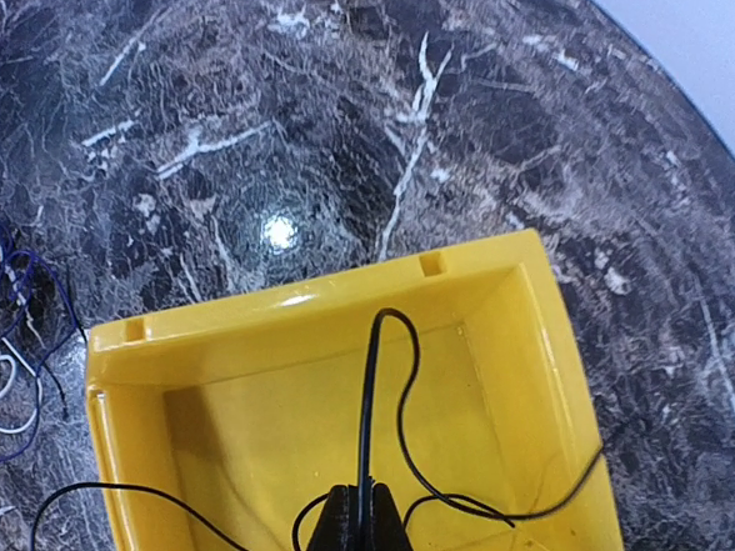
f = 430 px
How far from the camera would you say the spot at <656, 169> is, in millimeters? Roughly 223 millimeters from the viewpoint.
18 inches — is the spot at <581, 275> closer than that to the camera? Yes
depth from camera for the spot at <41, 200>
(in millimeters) Somewhere near 215 millimeters.
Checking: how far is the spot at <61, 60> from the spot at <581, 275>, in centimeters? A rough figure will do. I'd say 40 centimeters.
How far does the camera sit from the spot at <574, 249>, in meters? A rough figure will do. Estimated at 0.20 meters.
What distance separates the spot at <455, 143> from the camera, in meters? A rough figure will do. Approximately 0.22 meters.
